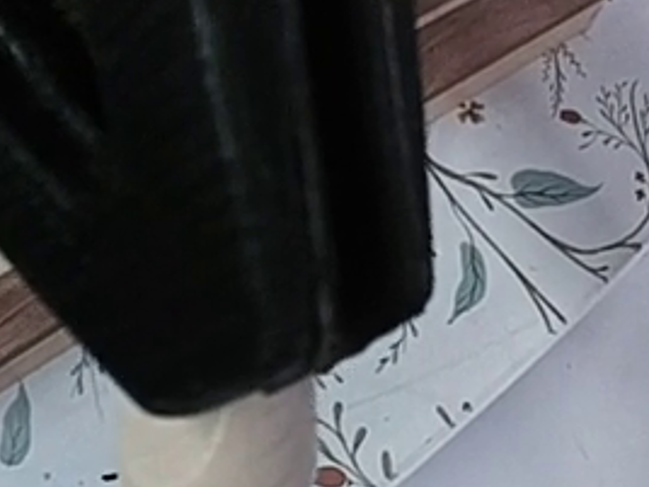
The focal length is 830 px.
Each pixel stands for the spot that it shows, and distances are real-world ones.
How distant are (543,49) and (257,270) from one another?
0.864 ft

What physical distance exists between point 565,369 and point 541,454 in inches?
1.12

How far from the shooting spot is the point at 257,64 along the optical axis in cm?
4.7

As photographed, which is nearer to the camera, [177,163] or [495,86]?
[177,163]

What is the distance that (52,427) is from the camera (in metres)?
0.243

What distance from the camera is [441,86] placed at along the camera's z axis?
0.857ft

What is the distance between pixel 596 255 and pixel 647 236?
2.2 cm

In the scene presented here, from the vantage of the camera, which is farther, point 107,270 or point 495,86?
point 495,86

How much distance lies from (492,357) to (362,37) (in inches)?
8.57

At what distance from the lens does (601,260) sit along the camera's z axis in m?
0.272

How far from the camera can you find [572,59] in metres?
0.297

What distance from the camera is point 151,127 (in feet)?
0.158

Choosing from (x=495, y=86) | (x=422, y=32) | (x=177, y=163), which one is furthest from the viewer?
(x=495, y=86)

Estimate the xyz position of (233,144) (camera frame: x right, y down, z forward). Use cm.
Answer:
(-0.5, -0.6, 4.7)

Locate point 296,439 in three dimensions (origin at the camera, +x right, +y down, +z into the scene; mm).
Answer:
(-2, 15, 62)

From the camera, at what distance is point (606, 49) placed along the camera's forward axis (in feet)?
0.981

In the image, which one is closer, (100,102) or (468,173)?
(100,102)

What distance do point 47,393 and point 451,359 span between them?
128mm

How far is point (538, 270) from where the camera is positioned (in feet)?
0.883

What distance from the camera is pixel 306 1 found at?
0.052 m

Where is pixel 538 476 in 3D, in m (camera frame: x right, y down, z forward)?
(0.068, 0.072, 0.246)

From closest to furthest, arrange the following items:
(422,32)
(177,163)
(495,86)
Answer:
(177,163) < (422,32) < (495,86)
